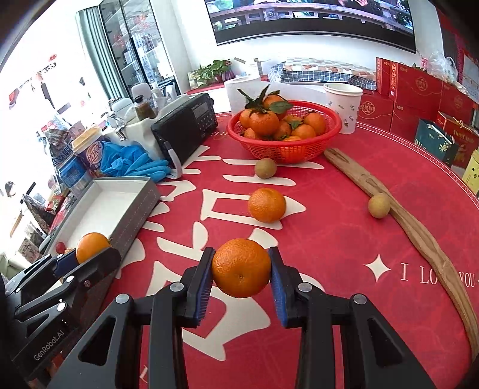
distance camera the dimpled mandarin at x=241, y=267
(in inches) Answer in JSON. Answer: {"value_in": 3.7}
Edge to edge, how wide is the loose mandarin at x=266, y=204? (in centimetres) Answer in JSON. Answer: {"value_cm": 3.7}
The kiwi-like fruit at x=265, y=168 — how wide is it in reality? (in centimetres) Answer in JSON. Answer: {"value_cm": 2.9}
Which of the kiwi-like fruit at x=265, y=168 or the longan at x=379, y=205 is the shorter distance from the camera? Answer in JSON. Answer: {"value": "longan"}
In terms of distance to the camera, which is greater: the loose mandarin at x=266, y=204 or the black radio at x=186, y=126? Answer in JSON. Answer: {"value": "black radio"}
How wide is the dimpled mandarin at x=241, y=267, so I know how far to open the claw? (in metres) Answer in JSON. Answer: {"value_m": 0.033}
